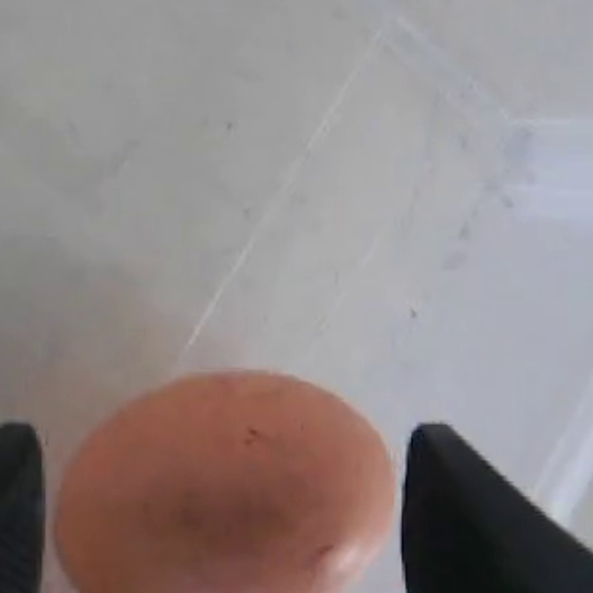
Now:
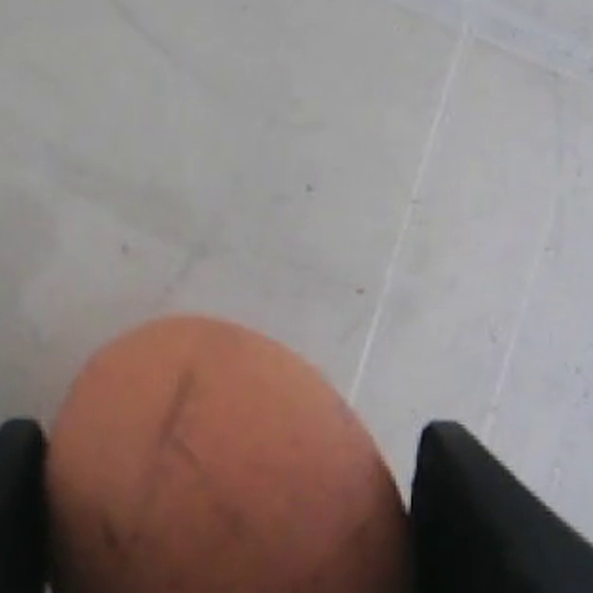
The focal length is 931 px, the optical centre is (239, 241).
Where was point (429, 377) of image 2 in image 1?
[281, 294]
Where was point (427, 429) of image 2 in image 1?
on the gripper
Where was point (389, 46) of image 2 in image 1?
[317, 26]
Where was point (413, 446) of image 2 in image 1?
[255, 343]
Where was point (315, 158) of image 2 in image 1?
[238, 97]
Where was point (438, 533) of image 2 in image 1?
on the gripper
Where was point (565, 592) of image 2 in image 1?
on the gripper
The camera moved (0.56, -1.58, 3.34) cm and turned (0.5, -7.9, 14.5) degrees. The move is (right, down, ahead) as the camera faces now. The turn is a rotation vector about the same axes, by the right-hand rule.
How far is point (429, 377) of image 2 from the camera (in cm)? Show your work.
Same point in image 1: (281, 294)
Lens distortion: small
With the camera's turn undone = (281, 294) rotated by (-0.5, 7.9, -14.5) degrees = (423, 274)
Parallax in y = 274 - 377 = -103 px
Pixels from centre = 274 - 241 = 33 px
Depth = (focal length * move down - pixels from centre * move ahead) / parallax = (931 * (-1.58) - 33 * 3.34) / (-103) = (-1470.98 - 110.22) / (-103) = -1581.2 / (-103) = 15.4 cm
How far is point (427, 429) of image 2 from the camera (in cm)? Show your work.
Same point in image 1: it moves with the camera, so can't triangulate
Estimated depth: about 11.4 cm
